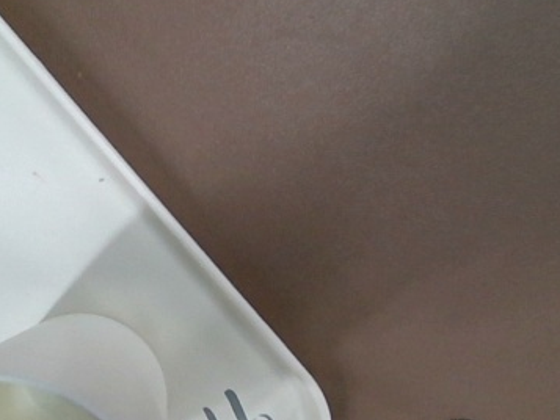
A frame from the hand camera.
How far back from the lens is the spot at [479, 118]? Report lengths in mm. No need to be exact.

about 208 mm

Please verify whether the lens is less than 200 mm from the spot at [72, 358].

yes

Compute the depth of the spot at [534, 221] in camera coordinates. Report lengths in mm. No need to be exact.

about 213 mm

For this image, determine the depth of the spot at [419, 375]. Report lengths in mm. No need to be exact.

about 217 mm

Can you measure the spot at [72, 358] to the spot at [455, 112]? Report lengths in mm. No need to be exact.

about 142 mm

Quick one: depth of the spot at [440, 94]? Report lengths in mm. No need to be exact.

about 206 mm

